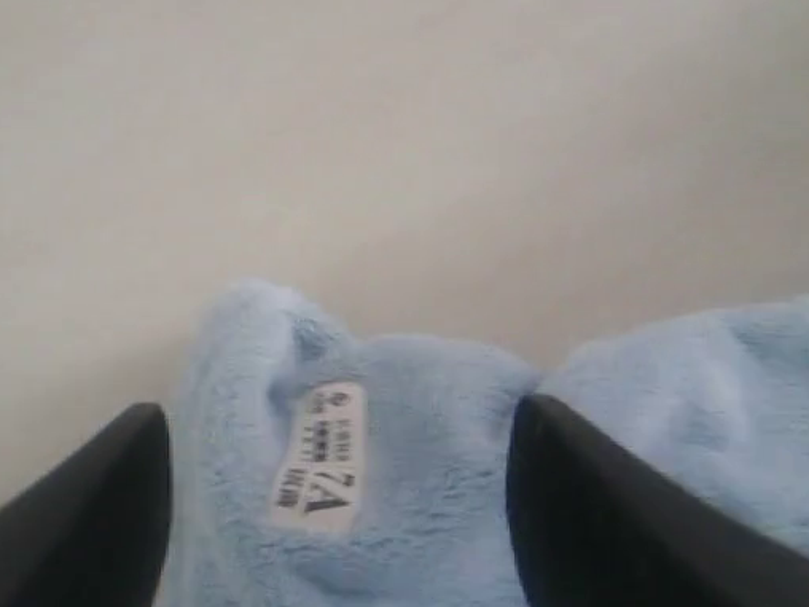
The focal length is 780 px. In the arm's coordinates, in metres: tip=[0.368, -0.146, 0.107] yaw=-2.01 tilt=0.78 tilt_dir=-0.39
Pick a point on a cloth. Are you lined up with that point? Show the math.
Cloth: at (422, 575)
Spot straight below the gripper: (360, 538)
Offset right in the picture ≈ 0.015 m
Offset up in the picture ≈ -0.008 m
Picture right, in the arm's axes = (cos(yaw), sin(yaw)) = (cos(-2.01), sin(-2.01)) = (-0.425, -0.905)
Picture up, in the arm's axes = (-sin(yaw), cos(yaw)) = (0.905, -0.425)
Move = offset right * picture right + offset up * picture up = 0.015 * (-0.425, -0.905) + (-0.008) * (0.905, -0.425) = (-0.014, -0.010) m
New position = tip + move = (0.368, -0.146) + (-0.014, -0.010) = (0.354, -0.156) m
Length of the move = sqrt((-0.014)^2 + (-0.010)^2) = 0.017 m
Lined up (within 0.02 m)? 0.017 < 0.02, so yes
